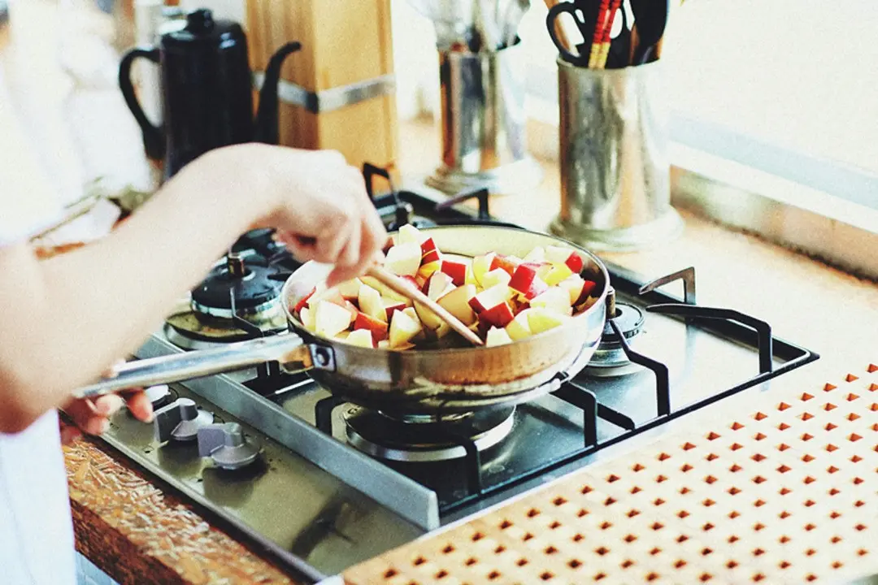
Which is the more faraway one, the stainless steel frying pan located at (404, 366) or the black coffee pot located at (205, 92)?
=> The black coffee pot.
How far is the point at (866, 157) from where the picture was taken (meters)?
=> 2.06 m.
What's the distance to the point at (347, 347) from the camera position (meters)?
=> 1.59 m.
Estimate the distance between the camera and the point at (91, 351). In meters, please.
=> 1.34 m.
